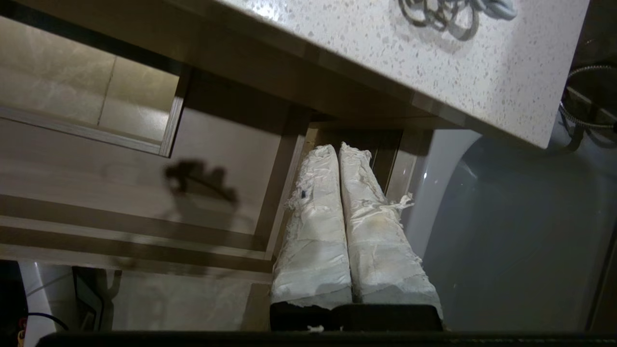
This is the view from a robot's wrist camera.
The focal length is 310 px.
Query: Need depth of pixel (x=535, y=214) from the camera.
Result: 0.86 meters
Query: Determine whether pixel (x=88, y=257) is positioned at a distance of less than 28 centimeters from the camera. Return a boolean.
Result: false
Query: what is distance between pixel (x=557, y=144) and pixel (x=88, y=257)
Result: 0.97 meters
